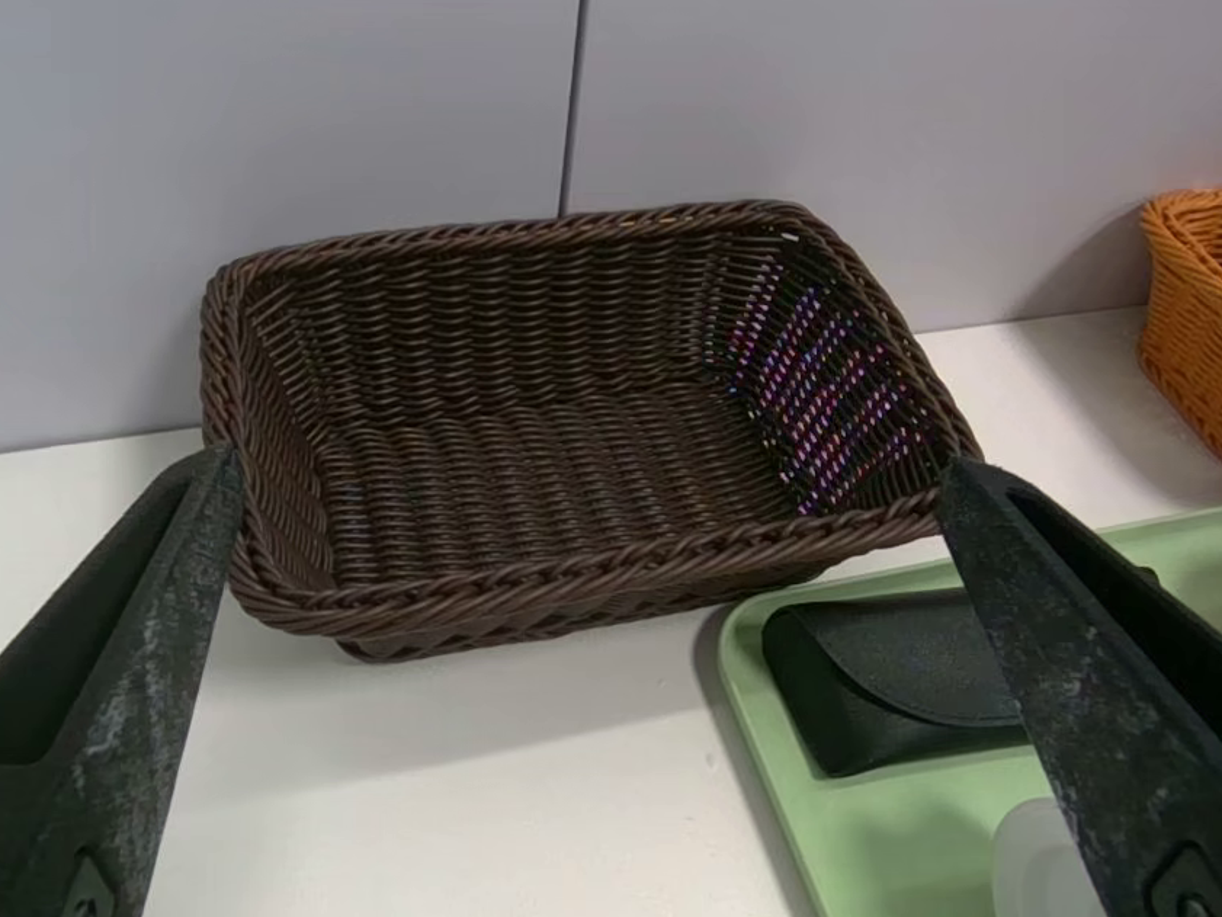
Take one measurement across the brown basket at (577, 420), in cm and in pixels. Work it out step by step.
Actual span: about 18.8 cm
Edges: (559, 218), (618, 621)
Apparent span = sqrt((618 - 559)^2 + (621 - 218)^2) = 407 px
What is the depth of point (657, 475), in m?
0.47
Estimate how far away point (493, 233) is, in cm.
43.2
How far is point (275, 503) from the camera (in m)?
0.38
